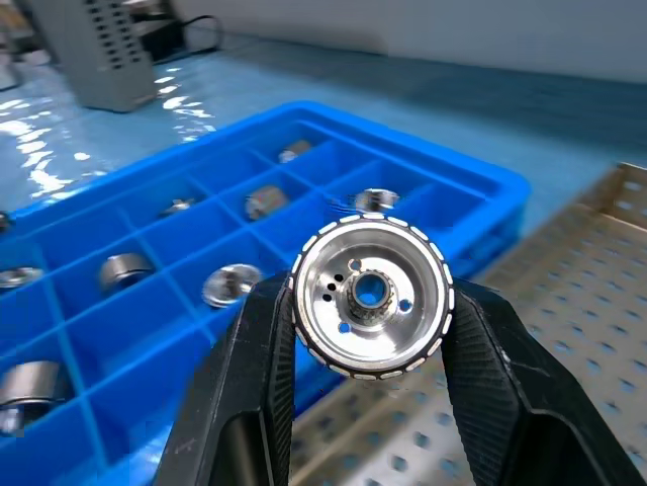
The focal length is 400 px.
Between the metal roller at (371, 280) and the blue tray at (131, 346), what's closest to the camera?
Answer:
The metal roller is in front.
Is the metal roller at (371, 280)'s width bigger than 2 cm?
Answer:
yes
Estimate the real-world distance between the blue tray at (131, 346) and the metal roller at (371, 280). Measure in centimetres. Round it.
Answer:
Looks like 18 cm.
